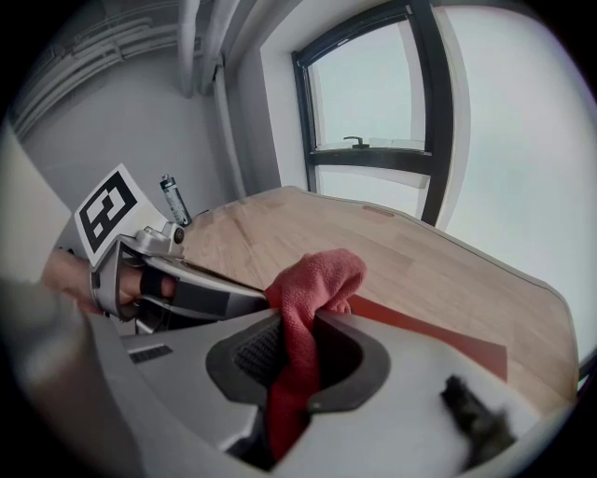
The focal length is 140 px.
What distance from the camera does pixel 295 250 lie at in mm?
308

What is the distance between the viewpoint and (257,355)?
0.064m

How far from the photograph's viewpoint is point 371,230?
13.38 inches

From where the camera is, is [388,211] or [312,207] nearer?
[388,211]

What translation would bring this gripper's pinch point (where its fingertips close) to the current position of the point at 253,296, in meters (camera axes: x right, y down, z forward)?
(-0.034, -0.004, 0.003)

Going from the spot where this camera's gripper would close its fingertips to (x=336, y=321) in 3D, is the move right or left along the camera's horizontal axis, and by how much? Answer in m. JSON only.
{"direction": "right", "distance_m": 0.028}

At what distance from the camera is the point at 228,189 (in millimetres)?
1728

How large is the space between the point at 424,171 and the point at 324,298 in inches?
29.16

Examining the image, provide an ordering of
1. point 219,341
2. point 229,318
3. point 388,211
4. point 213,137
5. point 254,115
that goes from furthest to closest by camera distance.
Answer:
point 213,137
point 254,115
point 388,211
point 229,318
point 219,341

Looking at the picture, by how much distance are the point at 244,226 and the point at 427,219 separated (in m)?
0.788

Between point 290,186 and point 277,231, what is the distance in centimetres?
61.9

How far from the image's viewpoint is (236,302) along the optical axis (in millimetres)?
100

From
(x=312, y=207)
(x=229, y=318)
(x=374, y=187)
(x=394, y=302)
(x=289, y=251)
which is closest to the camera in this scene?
(x=229, y=318)

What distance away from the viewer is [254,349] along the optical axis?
6.1 cm

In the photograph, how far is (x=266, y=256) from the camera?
30.3 cm

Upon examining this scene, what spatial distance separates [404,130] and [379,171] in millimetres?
263

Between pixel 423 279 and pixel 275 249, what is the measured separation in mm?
301

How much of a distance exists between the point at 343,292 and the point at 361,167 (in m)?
0.913

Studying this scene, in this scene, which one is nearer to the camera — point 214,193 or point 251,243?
point 251,243

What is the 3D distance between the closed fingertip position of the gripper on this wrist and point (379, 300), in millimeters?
145

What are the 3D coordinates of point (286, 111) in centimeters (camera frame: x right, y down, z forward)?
(-11.3, -91.1, 80.6)

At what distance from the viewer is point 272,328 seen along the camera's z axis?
0.076 m

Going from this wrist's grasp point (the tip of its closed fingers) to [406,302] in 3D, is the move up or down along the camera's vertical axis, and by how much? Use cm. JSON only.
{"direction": "down", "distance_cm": 4.1}

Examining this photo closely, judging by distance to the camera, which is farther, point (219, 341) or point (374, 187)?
point (374, 187)

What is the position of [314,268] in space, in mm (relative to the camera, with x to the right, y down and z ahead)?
(9, 22, 102)

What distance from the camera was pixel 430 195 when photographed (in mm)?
480

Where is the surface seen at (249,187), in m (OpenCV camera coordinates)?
(-0.608, -0.587, 1.506)
